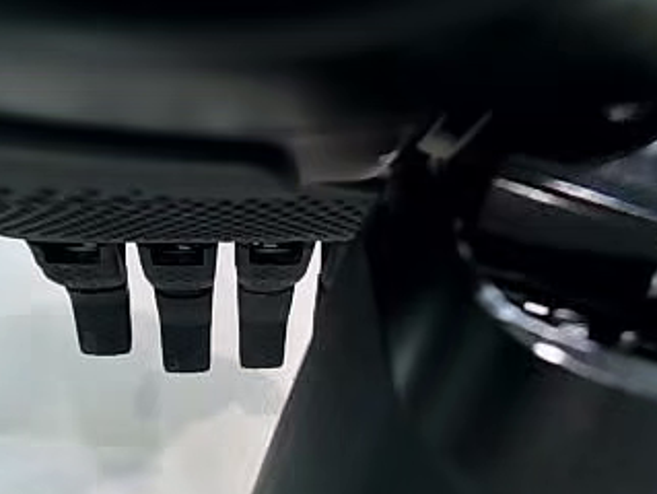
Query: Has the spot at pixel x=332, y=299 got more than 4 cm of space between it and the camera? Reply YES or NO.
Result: YES
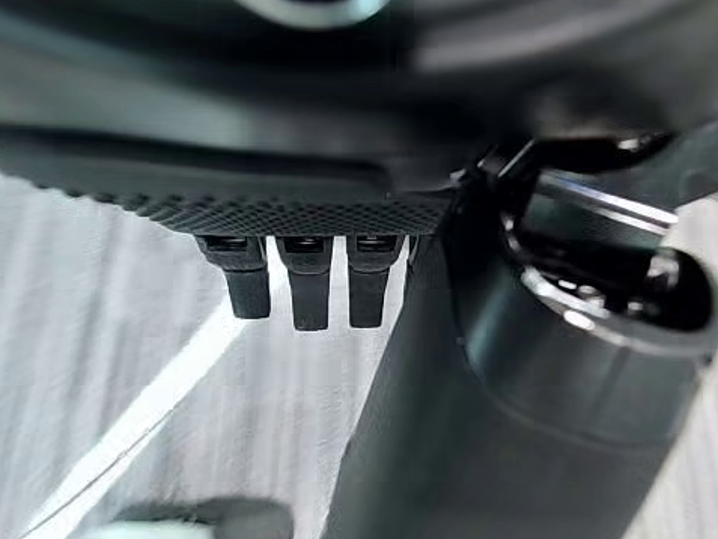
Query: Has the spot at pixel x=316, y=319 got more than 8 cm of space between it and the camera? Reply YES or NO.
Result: YES
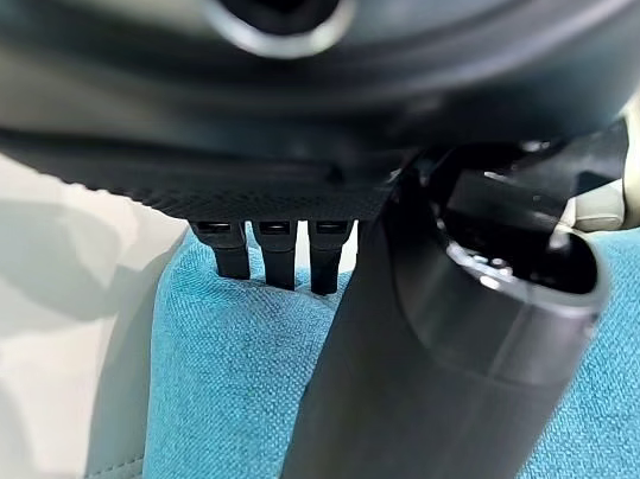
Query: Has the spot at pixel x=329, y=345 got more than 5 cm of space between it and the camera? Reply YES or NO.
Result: YES
